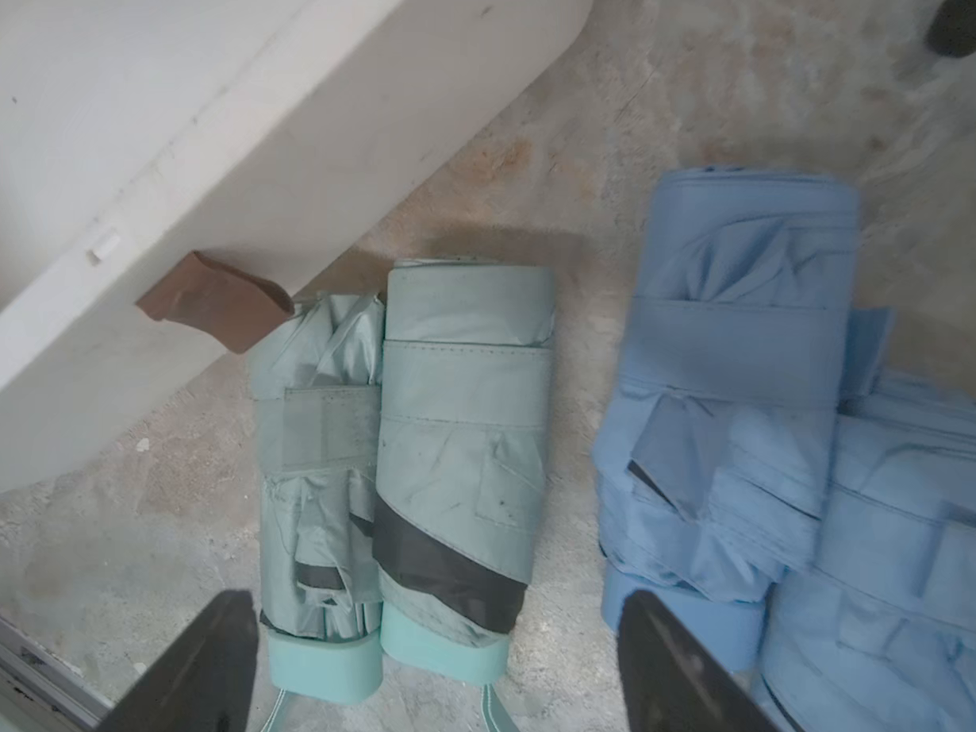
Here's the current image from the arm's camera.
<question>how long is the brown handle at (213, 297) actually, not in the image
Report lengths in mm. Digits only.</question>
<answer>34</answer>
